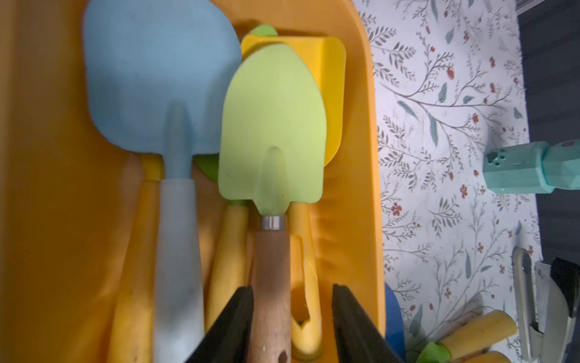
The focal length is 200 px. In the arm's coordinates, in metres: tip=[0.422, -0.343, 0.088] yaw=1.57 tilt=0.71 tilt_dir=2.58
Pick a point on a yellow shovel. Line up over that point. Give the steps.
Yellow shovel: pixel (333, 78)
Where the gripper would land: (272, 280)
Gap right in the image ≈ 0.039 m
Gap up in the image ≈ 0.118 m
Image right, in the arm's axes = (cos(yaw), sin(yaw)) = (cos(1.57), sin(1.57)) = (0.001, 1.000)
Image up, in the arm's axes = (-sin(yaw), cos(yaw)) = (-1.000, 0.001)
Move = gap right × image right + gap up × image up = 0.039 × (0.001, 1.000) + 0.118 × (-1.000, 0.001) = (-0.118, 0.039) m
Target = tip + move = (0.422, -0.343) + (-0.118, 0.039) = (0.304, -0.304) m
Distance to move = √((-0.118)² + 0.039²) = 0.124 m
Lined up already (within 0.02 m)? 0.124 ≥ 0.02, so no
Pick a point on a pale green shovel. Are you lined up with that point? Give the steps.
Pale green shovel: pixel (272, 125)
Where the gripper would land: (272, 280)
Gap right in the image ≈ 0.002 m
Gap up in the image ≈ 0.087 m
Image right, in the arm's axes = (cos(yaw), sin(yaw)) = (cos(1.57), sin(1.57)) = (0.001, 1.000)
Image up, in the arm's axes = (-sin(yaw), cos(yaw)) = (-1.000, 0.001)
Move = gap right × image right + gap up × image up = 0.002 × (0.001, 1.000) + 0.087 × (-1.000, 0.001) = (-0.087, 0.002) m
Target = tip + move = (0.422, -0.343) + (-0.087, 0.002) = (0.335, -0.341) m
Distance to move = √((-0.087)² + 0.002²) = 0.087 m
Lined up (within 0.02 m)? 0.087 ≥ 0.02, so no
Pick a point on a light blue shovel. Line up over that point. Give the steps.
Light blue shovel: pixel (157, 78)
Where the gripper would land: (272, 280)
Gap right in the image ≈ -0.063 m
Gap up in the image ≈ 0.105 m
Image right, in the arm's axes = (cos(yaw), sin(yaw)) = (cos(1.57), sin(1.57)) = (0.001, 1.000)
Image up, in the arm's axes = (-sin(yaw), cos(yaw)) = (-1.000, 0.001)
Move = gap right × image right + gap up × image up = -0.063 × (0.001, 1.000) + 0.105 × (-1.000, 0.001) = (-0.105, -0.063) m
Target = tip + move = (0.422, -0.343) + (-0.105, -0.063) = (0.317, -0.406) m
Distance to move = √((-0.105)² + (-0.063)²) = 0.122 m
Lined up already (within 0.02 m)? 0.122 ≥ 0.02, so no
